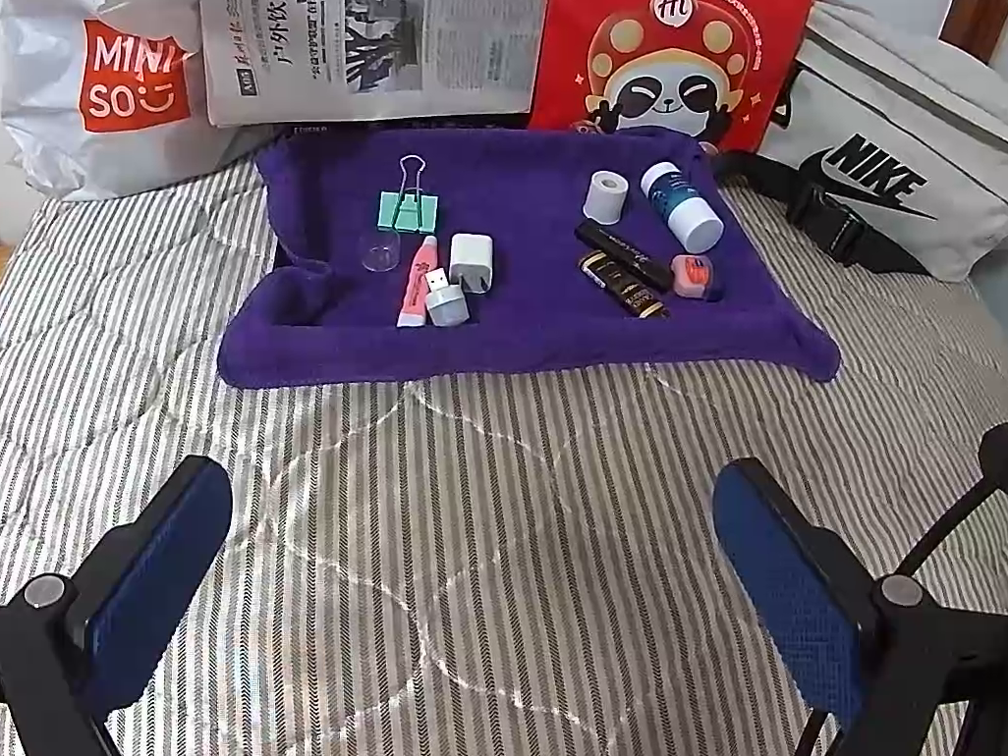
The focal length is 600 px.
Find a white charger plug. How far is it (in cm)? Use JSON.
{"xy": [474, 262], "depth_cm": 37.7}
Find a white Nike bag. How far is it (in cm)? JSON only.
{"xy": [916, 142], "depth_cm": 41.2}
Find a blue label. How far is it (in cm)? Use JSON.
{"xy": [682, 203], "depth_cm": 43.1}
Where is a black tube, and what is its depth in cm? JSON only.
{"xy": [621, 243], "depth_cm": 42.2}
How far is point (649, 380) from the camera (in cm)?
35.9
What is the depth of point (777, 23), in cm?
42.7
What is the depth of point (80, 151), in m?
0.386
